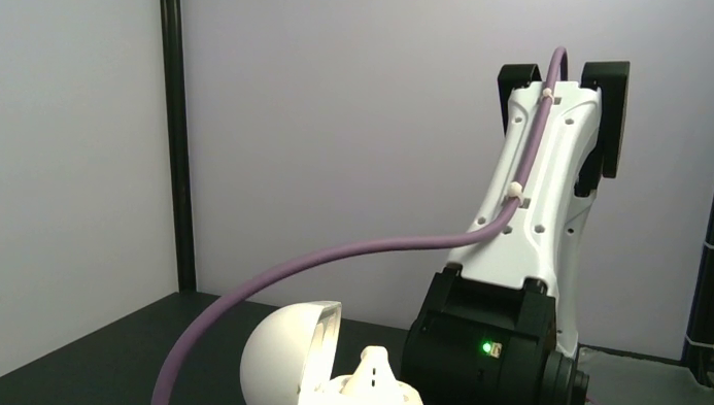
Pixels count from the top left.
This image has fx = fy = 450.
Which would the camera see as farther away: pixel <155, 255> or pixel <29, 123>?
A. pixel <29, 123>
B. pixel <155, 255>
Answer: B
Which would the camera see as farther away: pixel <562, 9> or pixel <419, 292>?
A. pixel <419, 292>
B. pixel <562, 9>
Answer: A
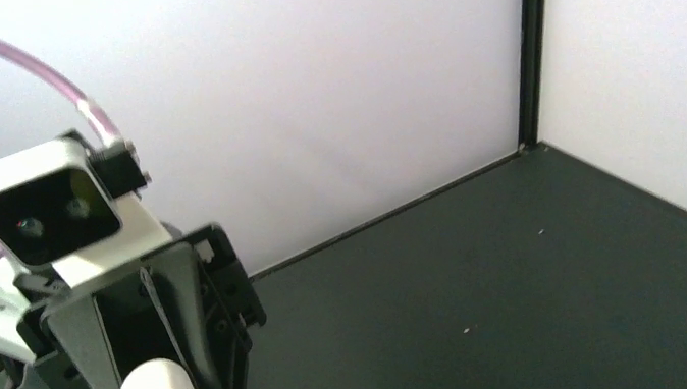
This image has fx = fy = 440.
Which would the camera see as farther away: pixel <574, 6> or pixel <643, 375>?
A. pixel <574, 6>
B. pixel <643, 375>
Answer: A
